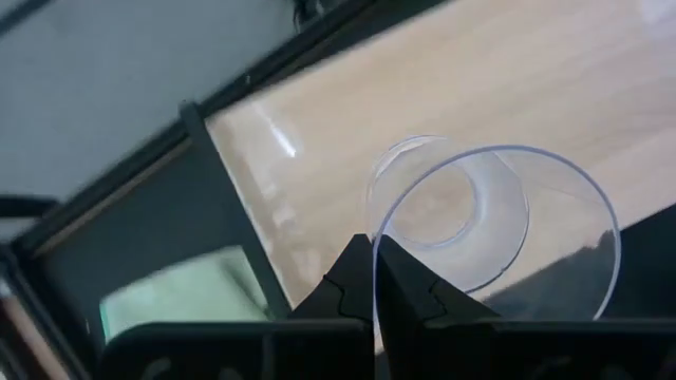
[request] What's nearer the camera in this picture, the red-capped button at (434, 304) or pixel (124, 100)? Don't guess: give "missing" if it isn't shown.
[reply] missing
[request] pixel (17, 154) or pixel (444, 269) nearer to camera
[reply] Of the two, pixel (17, 154) and pixel (444, 269), the one nearest the camera is pixel (444, 269).
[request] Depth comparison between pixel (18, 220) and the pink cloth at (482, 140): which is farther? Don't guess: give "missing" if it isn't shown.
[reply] missing
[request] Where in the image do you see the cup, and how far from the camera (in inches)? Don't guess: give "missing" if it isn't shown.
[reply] (491, 215), 4.2 in
